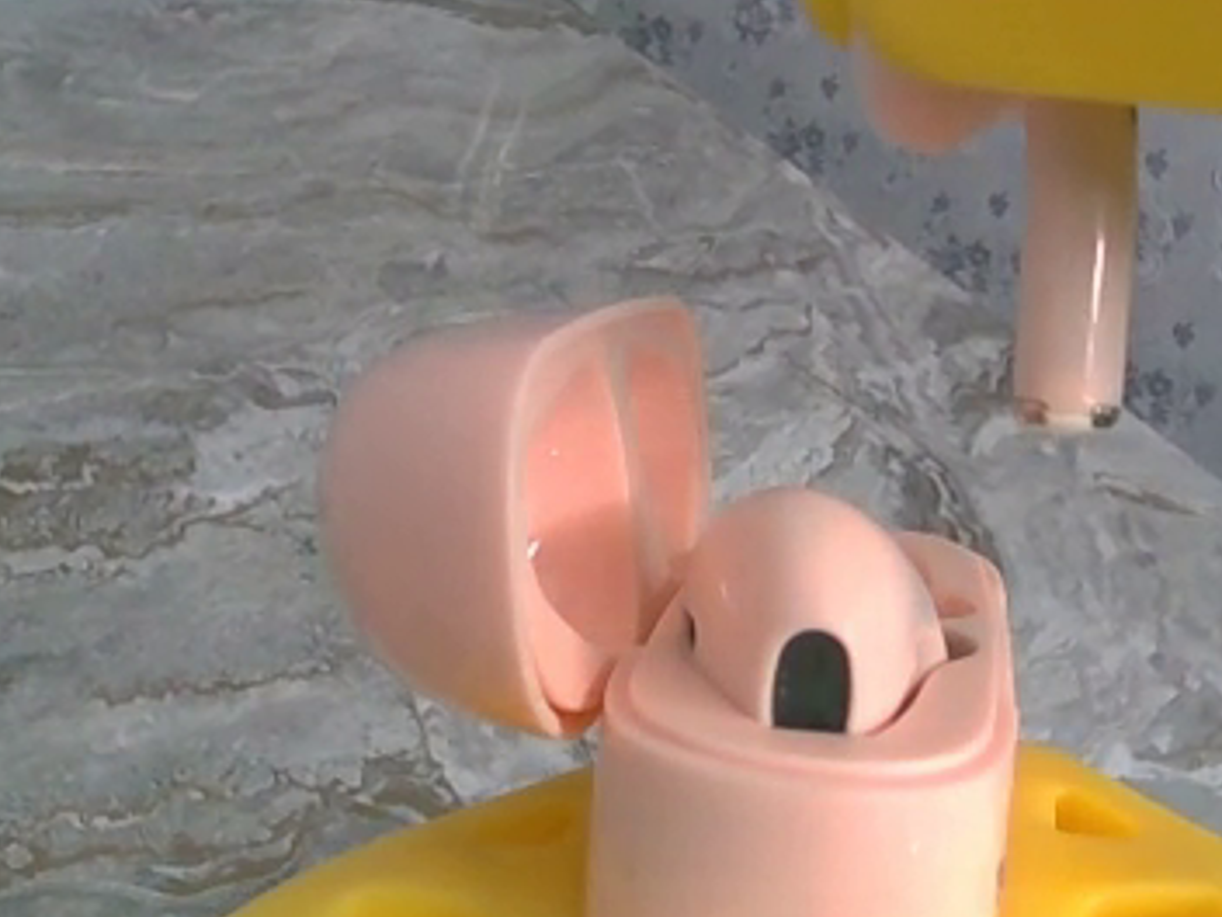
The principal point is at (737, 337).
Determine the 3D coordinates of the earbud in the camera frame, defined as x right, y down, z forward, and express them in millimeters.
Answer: (3, 12, 61)
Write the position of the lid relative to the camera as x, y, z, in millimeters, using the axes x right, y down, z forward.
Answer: (-10, 6, 59)
